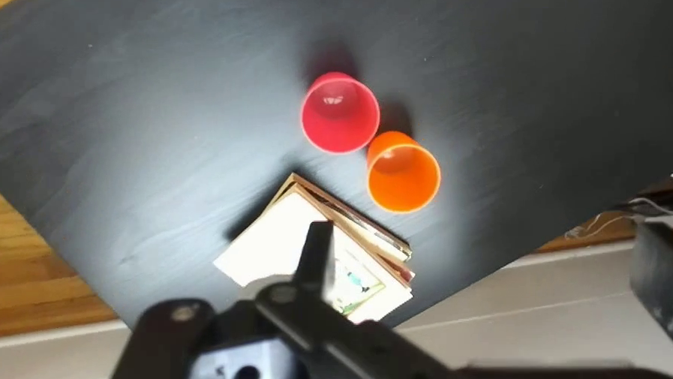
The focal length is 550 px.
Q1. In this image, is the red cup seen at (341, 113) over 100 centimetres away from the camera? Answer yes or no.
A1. No

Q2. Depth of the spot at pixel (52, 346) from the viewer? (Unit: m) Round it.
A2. 1.37 metres

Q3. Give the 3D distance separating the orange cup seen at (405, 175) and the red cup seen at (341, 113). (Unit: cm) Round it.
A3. 10 centimetres

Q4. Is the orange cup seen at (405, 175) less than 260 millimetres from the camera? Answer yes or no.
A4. No

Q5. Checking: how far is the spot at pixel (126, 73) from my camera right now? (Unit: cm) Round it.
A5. 60 centimetres

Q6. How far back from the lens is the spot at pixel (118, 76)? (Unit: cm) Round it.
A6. 60 centimetres

